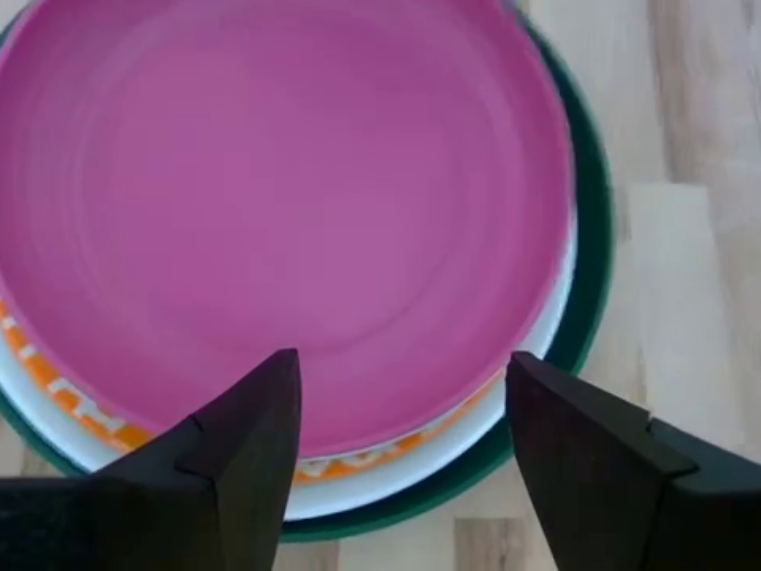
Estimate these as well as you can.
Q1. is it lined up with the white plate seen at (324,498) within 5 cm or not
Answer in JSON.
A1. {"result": false}

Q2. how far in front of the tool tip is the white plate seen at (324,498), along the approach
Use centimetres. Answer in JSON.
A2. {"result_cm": 4}

